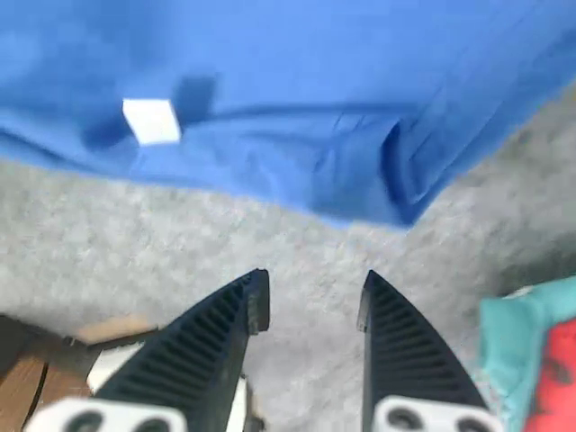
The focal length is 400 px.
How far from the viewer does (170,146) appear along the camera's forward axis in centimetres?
15.0

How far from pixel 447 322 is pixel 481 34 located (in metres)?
0.14

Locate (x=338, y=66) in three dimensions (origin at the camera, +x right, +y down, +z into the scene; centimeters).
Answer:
(1.4, -5.1, 13.9)

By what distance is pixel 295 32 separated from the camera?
0.13 meters

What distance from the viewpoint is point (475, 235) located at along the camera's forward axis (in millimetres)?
177

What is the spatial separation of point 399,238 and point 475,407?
110 millimetres

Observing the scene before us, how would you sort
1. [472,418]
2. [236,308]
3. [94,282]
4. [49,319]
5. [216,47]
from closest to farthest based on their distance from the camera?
[472,418]
[236,308]
[216,47]
[94,282]
[49,319]

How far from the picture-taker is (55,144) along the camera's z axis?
13.1 cm

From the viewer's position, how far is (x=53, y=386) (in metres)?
0.29

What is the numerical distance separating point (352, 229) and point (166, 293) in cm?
11.1

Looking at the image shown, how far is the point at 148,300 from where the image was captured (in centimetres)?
22.9

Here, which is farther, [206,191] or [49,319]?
[49,319]

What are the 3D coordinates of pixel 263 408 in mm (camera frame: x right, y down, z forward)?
(-24, 136, 288)

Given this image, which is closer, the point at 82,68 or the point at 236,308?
the point at 236,308

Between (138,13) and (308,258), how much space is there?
122mm

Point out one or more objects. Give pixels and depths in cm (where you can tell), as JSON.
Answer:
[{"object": "white tag", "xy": [150, 120]}, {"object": "teal shirt", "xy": [508, 337], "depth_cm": 17.2}]

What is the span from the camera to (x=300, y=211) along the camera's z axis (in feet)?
0.59

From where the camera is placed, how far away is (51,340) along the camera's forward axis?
0.26 metres
